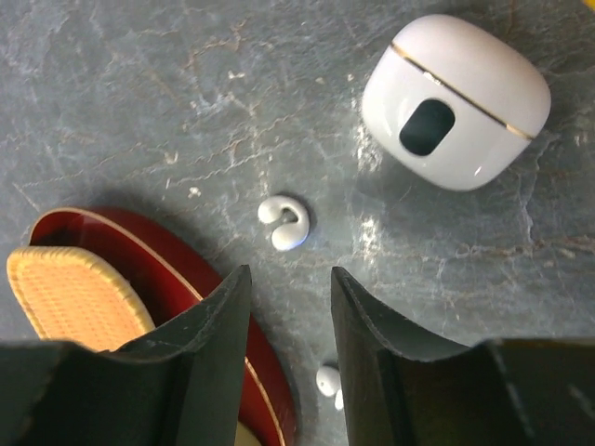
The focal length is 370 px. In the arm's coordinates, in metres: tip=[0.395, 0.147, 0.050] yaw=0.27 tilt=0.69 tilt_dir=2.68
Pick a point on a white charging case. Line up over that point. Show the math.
White charging case: pixel (456, 102)
Where the gripper would land: (332, 238)
Offset right in the picture ≈ 0.051 m
Offset up in the picture ≈ 0.069 m
Picture right, in the arm's axes = (cos(yaw), sin(yaw)) = (cos(0.27), sin(0.27)) = (0.964, 0.267)
Picture up, in the arm's axes = (-sin(yaw), cos(yaw)) = (-0.267, 0.964)
Move = offset right × picture right + offset up × picture up = 0.051 × (0.964, 0.267) + 0.069 × (-0.267, 0.964) = (0.031, 0.080) m
Target = tip + move = (0.395, 0.147) + (0.031, 0.080) = (0.426, 0.227) m
Length of the move = √(0.031² + 0.080²) = 0.086 m
Already lined up (within 0.02 m)? 0.086 ≥ 0.02, so no
